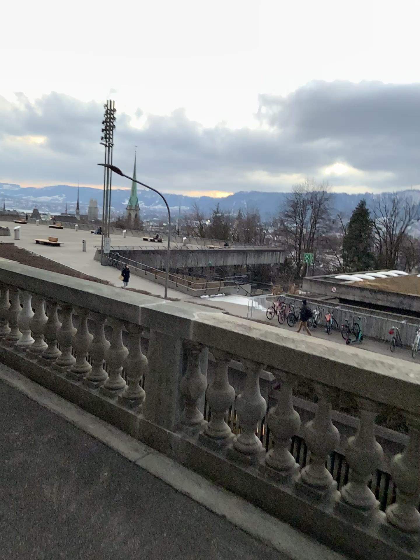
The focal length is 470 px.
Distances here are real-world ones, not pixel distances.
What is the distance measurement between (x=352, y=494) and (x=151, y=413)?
61.8 inches

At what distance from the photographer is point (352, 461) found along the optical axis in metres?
2.56

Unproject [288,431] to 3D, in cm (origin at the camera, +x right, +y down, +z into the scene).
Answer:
(48, 95, 281)

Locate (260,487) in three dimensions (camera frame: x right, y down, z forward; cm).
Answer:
(32, 132, 287)

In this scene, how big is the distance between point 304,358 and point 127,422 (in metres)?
1.76

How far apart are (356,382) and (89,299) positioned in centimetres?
248

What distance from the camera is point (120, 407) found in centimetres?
379

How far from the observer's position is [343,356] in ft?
8.42

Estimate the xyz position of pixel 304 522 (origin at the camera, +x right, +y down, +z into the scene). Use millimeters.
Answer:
(548, 1438, 2691)

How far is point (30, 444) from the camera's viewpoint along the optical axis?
3412mm

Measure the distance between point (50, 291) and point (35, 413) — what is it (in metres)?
1.15

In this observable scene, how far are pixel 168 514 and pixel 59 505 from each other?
65cm

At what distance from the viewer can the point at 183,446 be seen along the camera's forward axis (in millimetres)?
3297

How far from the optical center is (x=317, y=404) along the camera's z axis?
269 centimetres

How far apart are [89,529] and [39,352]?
2.50 metres

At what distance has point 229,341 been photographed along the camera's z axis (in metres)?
3.00

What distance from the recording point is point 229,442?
3.10m

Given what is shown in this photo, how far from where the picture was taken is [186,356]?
11.0 feet
